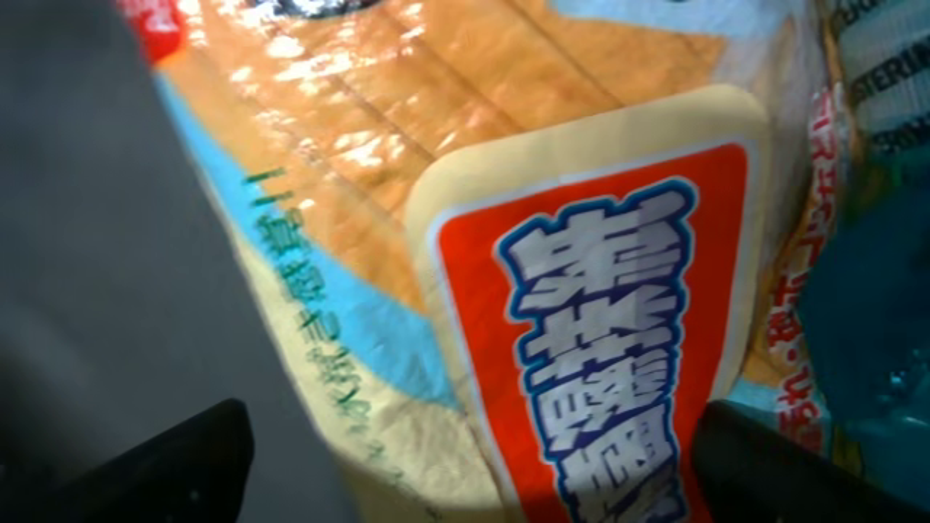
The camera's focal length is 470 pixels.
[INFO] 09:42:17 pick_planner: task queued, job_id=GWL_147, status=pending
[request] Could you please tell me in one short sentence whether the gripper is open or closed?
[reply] The gripper is open.
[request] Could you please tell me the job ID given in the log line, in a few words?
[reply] Job ID GWL_147
[request] I need to line up with the snack packet at (611, 291). How far sideways?
[reply] right 22 millimeters
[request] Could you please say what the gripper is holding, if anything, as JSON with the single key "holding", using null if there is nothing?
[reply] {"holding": null}
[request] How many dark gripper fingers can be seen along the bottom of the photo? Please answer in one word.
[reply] Two
